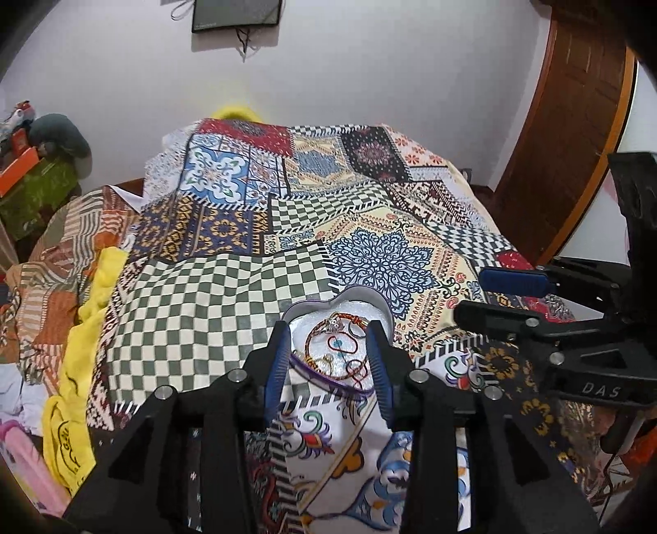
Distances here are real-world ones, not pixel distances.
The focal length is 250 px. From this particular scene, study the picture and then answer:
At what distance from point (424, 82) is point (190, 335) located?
1.620 m

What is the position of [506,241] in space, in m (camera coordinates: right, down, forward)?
(0.320, -0.042, 0.374)

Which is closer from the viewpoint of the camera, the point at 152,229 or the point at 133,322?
the point at 133,322

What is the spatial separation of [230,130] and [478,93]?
1.661m

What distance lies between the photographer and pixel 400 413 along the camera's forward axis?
6.7 cm

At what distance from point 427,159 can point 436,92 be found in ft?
3.384

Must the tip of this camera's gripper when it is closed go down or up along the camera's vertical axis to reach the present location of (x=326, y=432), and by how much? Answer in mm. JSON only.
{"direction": "down", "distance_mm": 104}

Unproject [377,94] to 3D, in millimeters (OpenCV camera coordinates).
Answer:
(271, -943, 1152)

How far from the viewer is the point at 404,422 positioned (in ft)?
0.216

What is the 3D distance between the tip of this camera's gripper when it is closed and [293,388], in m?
0.107

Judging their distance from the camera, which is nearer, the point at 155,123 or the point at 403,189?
the point at 403,189

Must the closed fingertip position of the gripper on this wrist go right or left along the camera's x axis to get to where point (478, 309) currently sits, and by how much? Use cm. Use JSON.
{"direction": "right", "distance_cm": 7.9}

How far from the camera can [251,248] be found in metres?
0.329

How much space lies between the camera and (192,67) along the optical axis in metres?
0.786

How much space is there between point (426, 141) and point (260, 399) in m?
1.759

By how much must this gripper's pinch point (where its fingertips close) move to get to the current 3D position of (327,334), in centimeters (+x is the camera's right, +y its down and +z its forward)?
(-0.1, 2.6, 8.4)

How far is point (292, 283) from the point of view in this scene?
0.267m

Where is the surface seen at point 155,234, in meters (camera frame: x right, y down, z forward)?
(-0.270, -0.047, 0.324)

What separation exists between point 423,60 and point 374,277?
1.467 m

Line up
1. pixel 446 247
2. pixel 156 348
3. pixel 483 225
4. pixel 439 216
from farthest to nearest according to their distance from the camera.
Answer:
pixel 483 225, pixel 439 216, pixel 446 247, pixel 156 348

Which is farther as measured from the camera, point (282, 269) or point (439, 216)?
point (439, 216)

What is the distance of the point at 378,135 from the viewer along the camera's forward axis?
659 millimetres

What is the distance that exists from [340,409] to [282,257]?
0.624 ft

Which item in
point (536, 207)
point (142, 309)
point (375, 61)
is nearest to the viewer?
point (142, 309)

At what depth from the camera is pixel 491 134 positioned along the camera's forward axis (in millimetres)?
1473

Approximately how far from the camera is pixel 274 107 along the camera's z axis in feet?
3.567

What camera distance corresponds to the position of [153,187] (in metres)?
0.379
